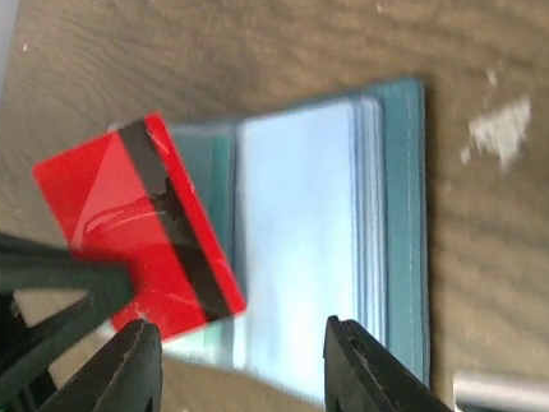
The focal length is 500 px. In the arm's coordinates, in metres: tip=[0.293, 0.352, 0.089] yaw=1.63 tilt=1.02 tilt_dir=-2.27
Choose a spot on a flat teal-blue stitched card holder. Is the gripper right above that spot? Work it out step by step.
Flat teal-blue stitched card holder: pixel (313, 222)
Where the gripper would land: (439, 322)
Error right in the picture ≈ -0.035 m
Error up in the picture ≈ 0.030 m
Picture right, in the arm's axes = (cos(yaw), sin(yaw)) = (cos(1.63), sin(1.63)) = (-0.059, 0.998)
Picture up, in the arm's axes = (-sin(yaw), cos(yaw)) = (-0.998, -0.059)
Move = error right × picture right + error up × picture up = -0.035 × (-0.059, 0.998) + 0.030 × (-0.998, -0.059) = (-0.028, -0.037) m
Target = tip + move = (0.293, 0.352) + (-0.028, -0.037) = (0.265, 0.315) m
Distance to move = √((-0.028)² + (-0.037)²) = 0.046 m
Lined up (within 0.02 m)? 0.046 ≥ 0.02, so no
